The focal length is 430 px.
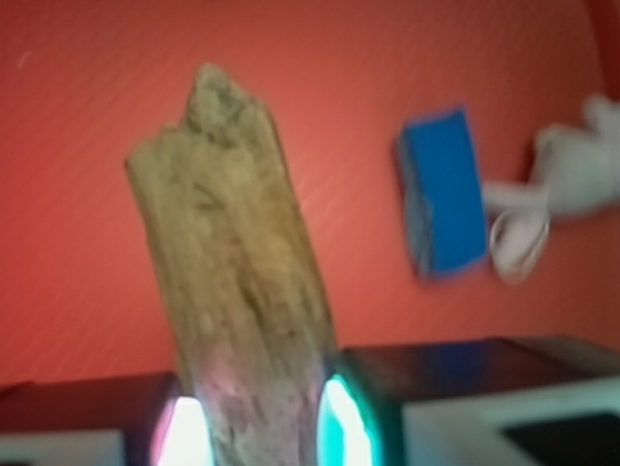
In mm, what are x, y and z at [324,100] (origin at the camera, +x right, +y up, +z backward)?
(7, 60, -197)

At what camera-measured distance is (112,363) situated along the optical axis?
168 mm

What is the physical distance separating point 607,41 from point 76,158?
26.7 cm

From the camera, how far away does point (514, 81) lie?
21.0cm

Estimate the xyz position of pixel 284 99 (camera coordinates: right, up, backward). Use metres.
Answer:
(-0.011, 0.061, -0.194)

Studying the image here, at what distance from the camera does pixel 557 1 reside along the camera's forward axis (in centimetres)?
22.0

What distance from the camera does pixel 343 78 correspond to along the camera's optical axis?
0.656 feet

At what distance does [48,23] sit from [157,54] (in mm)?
56

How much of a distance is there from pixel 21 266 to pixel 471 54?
0.753 ft

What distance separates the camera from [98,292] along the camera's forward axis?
0.173 m

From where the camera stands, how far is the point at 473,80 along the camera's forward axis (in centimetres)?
20.8

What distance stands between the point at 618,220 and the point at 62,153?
0.861ft

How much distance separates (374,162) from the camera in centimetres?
19.6

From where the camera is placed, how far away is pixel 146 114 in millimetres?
185

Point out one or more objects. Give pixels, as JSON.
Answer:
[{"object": "wood chip", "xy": [235, 276]}]
